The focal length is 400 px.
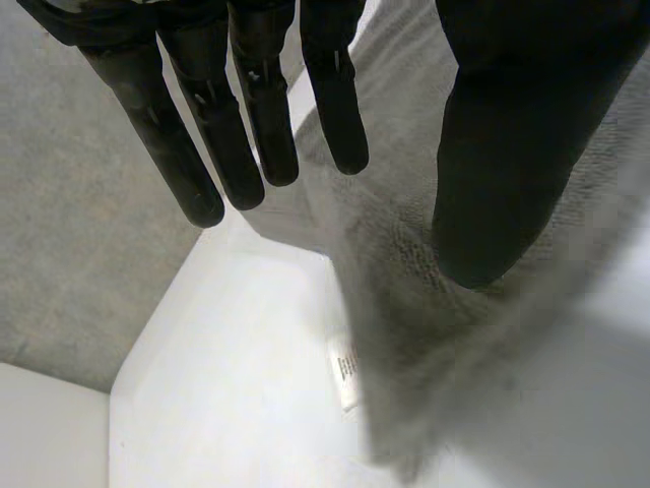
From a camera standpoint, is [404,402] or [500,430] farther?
[404,402]

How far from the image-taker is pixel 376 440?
0.628ft

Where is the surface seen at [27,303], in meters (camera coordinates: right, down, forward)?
(-0.437, 0.082, 0.579)

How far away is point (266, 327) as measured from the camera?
1.083ft

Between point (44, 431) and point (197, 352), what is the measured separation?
0.799 feet

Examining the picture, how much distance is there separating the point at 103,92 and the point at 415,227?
549mm

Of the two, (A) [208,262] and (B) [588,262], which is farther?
(A) [208,262]

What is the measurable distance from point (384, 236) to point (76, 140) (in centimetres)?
52.6

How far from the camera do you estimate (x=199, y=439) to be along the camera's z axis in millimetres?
328

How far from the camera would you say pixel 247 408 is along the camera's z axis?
295 millimetres

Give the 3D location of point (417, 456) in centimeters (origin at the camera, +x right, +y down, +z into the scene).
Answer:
(4.0, 9.0, 17.1)

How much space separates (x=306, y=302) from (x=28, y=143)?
50.2 cm

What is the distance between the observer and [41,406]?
0.522 m

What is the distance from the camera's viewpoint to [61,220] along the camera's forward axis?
0.580 m

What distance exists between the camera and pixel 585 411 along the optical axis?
0.131 meters

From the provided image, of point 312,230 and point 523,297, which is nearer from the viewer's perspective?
point 523,297

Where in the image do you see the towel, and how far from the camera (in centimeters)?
(428, 336), 19.8 centimeters

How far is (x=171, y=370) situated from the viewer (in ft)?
1.499
